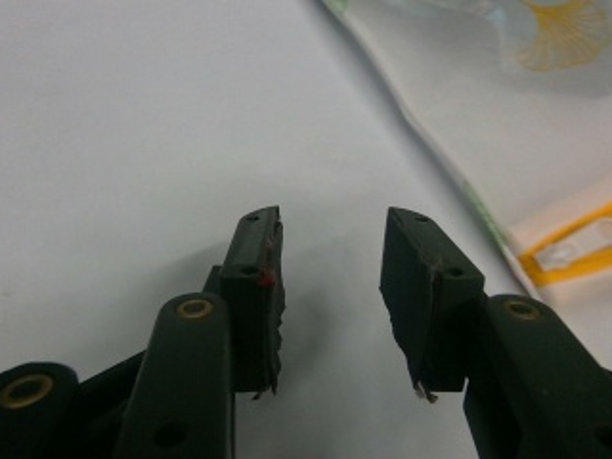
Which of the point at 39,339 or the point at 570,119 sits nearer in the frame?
the point at 39,339

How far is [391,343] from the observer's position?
12.5 cm

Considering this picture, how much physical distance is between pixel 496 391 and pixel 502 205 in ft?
0.327

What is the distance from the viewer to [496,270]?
0.462ft

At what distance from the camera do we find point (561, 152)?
0.531ft

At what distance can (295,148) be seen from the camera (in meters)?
0.152

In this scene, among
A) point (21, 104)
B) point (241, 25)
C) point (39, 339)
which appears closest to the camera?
point (39, 339)

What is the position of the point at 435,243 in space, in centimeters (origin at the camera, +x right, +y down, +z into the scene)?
(2.6, 0.3, 8.5)

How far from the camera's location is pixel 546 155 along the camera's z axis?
0.527ft

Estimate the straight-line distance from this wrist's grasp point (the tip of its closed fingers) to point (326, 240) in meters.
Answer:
0.025

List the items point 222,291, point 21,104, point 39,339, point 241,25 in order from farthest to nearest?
point 241,25 → point 21,104 → point 39,339 → point 222,291

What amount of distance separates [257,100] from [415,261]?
10.4 centimetres

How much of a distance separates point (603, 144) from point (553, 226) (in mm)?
49

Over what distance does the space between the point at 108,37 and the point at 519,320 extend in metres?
0.176

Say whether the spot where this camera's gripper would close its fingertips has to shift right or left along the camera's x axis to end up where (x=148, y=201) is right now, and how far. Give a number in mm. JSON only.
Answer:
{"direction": "left", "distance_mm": 59}

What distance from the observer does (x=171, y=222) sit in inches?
5.25

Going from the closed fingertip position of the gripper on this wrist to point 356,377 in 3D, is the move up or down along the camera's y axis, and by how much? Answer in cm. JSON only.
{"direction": "down", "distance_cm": 3.5}

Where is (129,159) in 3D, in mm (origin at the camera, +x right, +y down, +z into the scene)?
(-61, -24, 141)

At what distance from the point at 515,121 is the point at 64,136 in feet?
0.555

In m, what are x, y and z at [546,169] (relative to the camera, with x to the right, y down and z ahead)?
(0.090, -0.023, 0.158)

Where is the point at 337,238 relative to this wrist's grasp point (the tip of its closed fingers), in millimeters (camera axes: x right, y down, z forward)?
(4, -5, 25)

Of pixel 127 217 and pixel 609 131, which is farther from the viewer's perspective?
pixel 609 131

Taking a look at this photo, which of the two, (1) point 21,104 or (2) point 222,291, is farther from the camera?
(1) point 21,104

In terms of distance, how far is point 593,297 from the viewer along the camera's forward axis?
0.139 meters

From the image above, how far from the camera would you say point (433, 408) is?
0.119 meters

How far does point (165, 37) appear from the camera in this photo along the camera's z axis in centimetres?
16.8

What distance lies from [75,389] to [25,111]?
127 mm
